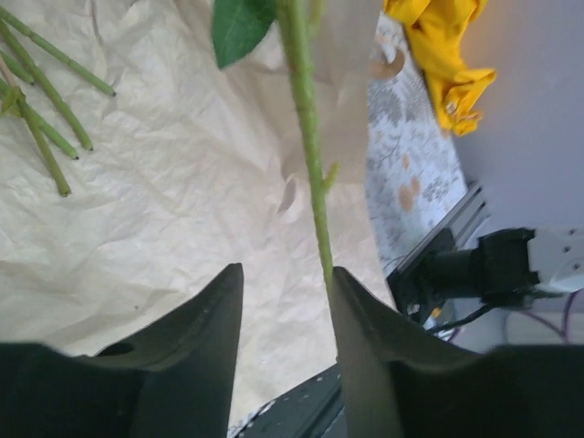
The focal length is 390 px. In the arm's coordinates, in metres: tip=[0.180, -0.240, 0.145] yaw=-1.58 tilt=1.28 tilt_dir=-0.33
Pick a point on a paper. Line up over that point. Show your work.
Paper: pixel (38, 266)
Where the gripper would land: (134, 293)
Offset right in the image ~ -0.054 m
Offset up in the image ~ 0.010 m
Image right, in the arm's axes = (cos(yaw), sin(yaw)) = (cos(-1.58), sin(-1.58)) = (-0.009, -1.000)
Image up, in the arm's axes = (-sin(yaw), cos(yaw)) = (1.000, -0.009)
Move = offset right * image right + offset up * image up = -0.054 * (-0.009, -1.000) + 0.010 * (1.000, -0.009) = (0.010, 0.054) m
New position = tip + move = (0.180, -0.240) + (0.010, 0.054) = (0.190, -0.186) m
Distance to move = sqrt(0.010**2 + 0.054**2) = 0.055 m
Lined up before moving (within 0.02 m)? 0.055 >= 0.02, so no
